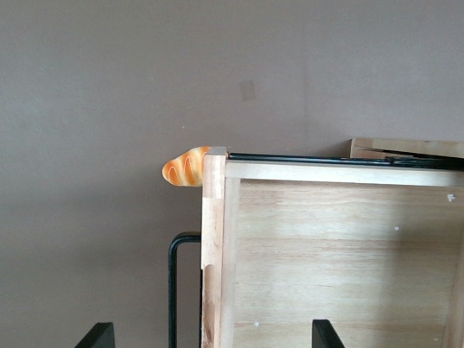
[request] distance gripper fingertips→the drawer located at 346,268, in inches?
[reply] Estimated at 10.3 in.
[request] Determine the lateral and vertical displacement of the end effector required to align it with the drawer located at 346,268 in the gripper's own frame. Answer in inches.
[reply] It's 5.5 in right and 2.3 in down.
